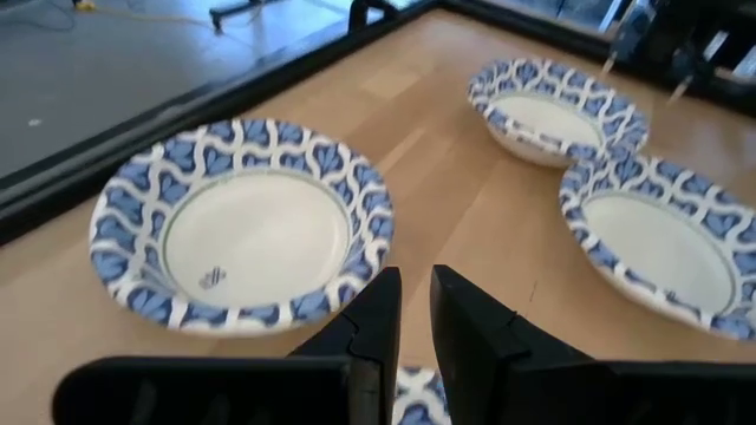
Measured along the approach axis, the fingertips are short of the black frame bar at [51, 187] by 16cm.
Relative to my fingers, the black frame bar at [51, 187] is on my left.
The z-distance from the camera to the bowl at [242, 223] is 28cm.
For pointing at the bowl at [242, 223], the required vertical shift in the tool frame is down.
